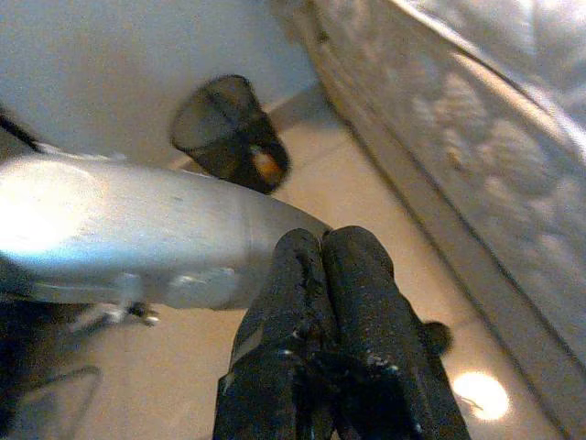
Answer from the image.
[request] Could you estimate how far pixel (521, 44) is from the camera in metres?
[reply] 0.215 m
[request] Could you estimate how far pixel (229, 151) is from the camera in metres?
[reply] 0.975 m
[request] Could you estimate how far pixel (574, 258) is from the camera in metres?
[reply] 0.245 m
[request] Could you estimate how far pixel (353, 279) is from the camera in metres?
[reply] 0.070 m
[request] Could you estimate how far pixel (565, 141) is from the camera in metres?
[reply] 0.204 m
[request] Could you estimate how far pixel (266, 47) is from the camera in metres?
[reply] 0.956 m
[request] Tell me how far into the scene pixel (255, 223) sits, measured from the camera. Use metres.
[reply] 0.260 m
